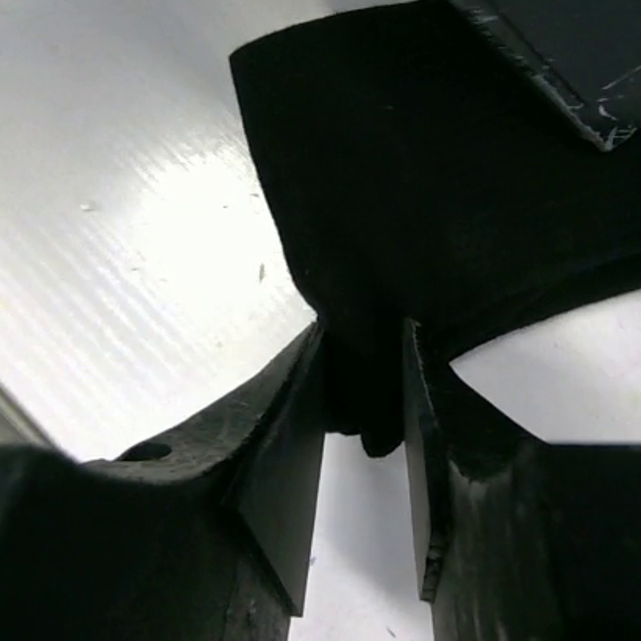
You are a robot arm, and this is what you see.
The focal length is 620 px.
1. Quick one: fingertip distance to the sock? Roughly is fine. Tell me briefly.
From the fingertips, the distance to the sock comes to 0.04 metres.
